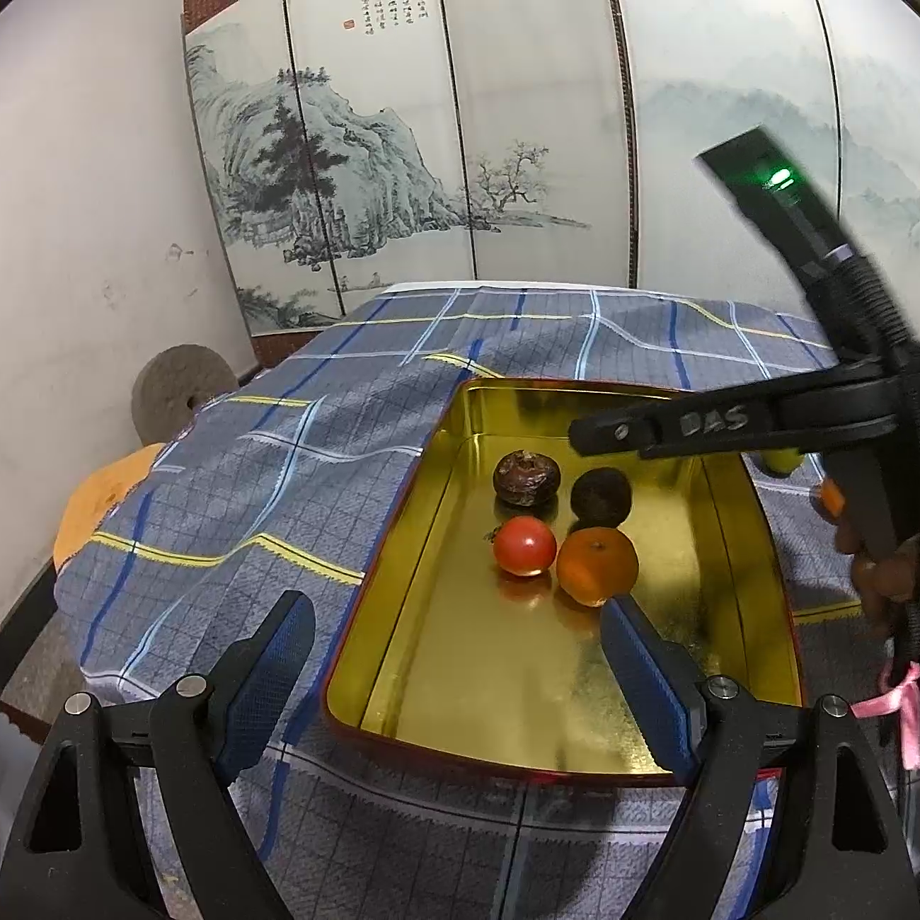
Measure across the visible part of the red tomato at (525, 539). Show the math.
Physical span ≈ 3.0 cm
Edges: (525, 516), (525, 577)
Apparent span = 577 - 516 = 61 px
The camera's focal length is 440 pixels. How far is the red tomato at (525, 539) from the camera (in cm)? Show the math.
Depth = focal length · physical span / apparent span = 440 · 3.0 / 61 = 21.6 cm
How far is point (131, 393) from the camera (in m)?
1.207
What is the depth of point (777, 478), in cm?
25.1
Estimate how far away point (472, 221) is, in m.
1.066
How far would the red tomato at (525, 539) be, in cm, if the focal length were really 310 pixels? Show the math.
Depth = focal length · physical span / apparent span = 310 · 3.0 / 61 = 15.2 cm
